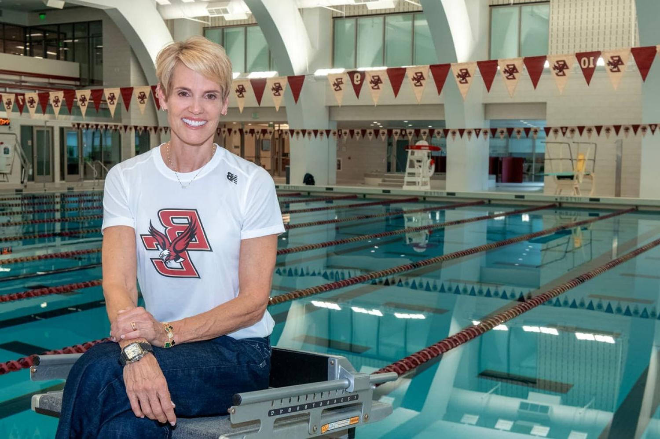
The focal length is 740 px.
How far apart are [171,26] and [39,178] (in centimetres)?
659

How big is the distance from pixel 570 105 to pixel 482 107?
2310mm

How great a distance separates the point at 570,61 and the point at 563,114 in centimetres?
698

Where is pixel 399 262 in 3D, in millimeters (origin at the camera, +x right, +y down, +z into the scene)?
(710, 441, 7516)

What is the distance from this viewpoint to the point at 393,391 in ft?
11.3

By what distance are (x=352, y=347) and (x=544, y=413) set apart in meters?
1.37

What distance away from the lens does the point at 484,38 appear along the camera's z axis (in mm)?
20062

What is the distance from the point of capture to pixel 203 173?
206 cm

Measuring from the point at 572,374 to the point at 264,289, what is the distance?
2382 mm

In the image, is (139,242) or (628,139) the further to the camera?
(628,139)

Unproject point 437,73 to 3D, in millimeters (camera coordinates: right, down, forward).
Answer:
(1998, -2717, 13719)

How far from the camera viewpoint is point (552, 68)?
12672 millimetres

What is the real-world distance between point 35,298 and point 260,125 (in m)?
24.6

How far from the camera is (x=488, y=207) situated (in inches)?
610

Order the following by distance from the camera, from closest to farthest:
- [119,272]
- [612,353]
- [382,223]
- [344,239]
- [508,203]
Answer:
[119,272] < [612,353] < [344,239] < [382,223] < [508,203]

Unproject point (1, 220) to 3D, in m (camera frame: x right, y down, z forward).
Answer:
(-4.94, 0.01, 11.09)

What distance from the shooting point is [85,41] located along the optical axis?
26.4 m

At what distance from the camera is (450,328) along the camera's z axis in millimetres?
4809

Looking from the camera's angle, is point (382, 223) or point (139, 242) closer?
point (139, 242)

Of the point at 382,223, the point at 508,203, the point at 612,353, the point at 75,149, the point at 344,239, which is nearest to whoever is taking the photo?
the point at 612,353

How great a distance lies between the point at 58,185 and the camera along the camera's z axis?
21.4 m

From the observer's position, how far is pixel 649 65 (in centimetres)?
1179

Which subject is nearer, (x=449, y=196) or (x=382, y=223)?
(x=382, y=223)
